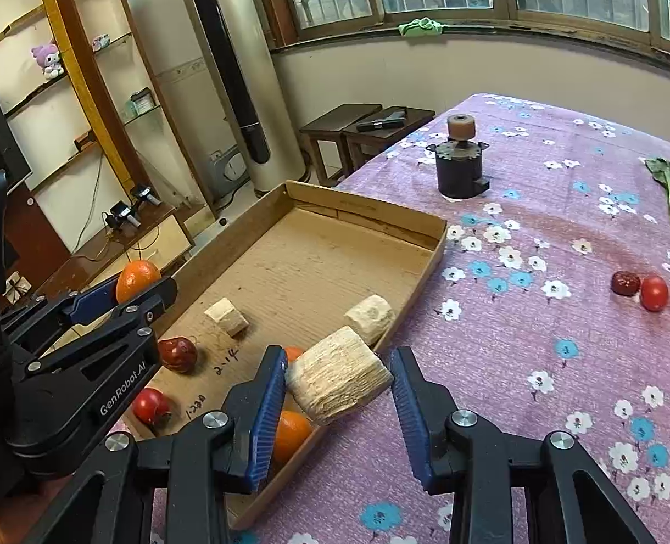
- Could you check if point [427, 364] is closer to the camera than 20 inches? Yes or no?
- yes
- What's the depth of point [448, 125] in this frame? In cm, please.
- around 34.3 centimeters
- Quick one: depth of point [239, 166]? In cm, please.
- around 217.4 centimeters
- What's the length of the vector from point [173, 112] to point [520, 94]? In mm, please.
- around 1849 millimeters
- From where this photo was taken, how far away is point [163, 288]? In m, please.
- around 0.184 meters
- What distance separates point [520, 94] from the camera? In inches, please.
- around 40.6 inches
